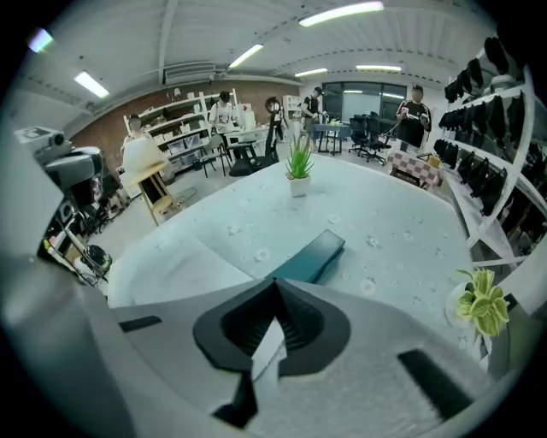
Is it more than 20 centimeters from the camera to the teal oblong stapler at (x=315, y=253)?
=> no
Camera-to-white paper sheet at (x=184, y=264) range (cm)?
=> The picture puts the white paper sheet at (x=184, y=264) at a depth of 18.1 centimeters.
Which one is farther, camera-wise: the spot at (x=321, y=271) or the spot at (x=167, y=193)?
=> Comparing the spot at (x=321, y=271) with the spot at (x=167, y=193), the object at greater depth is the spot at (x=167, y=193).
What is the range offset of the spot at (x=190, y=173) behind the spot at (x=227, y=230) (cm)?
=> The difference in camera distance, the spot at (x=190, y=173) minus the spot at (x=227, y=230), is 276.8 centimeters.
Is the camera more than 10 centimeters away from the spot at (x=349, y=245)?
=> yes
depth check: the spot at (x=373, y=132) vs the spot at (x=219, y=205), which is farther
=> Of the spot at (x=373, y=132) and the spot at (x=219, y=205), the camera is farther from the spot at (x=373, y=132).
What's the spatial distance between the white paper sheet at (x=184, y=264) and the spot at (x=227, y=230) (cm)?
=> A string stretched from the white paper sheet at (x=184, y=264) to the spot at (x=227, y=230) would measure 9.8 centimeters.
